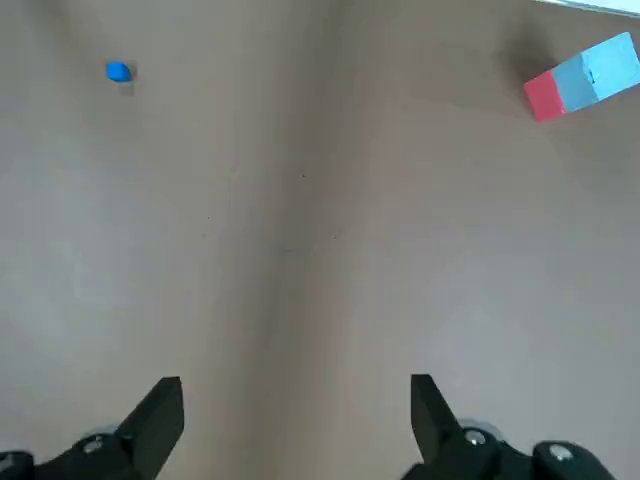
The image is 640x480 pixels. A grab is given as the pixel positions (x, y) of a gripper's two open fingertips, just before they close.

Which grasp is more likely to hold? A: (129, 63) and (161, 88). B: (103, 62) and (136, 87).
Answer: B

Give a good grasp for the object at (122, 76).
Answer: [[105, 74], [136, 74]]

